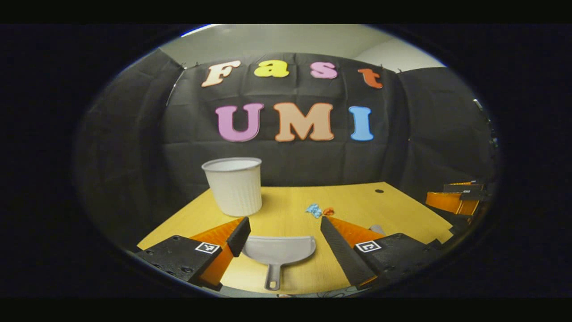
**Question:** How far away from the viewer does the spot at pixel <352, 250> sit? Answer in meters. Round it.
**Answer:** Roughly 0.07 meters.

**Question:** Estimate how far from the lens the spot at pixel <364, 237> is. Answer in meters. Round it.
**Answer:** Roughly 0.09 meters.

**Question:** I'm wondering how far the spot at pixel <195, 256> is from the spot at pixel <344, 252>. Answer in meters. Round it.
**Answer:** Roughly 0.10 meters.

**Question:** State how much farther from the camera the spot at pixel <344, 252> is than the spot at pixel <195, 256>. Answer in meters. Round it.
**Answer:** Roughly 0.02 meters.

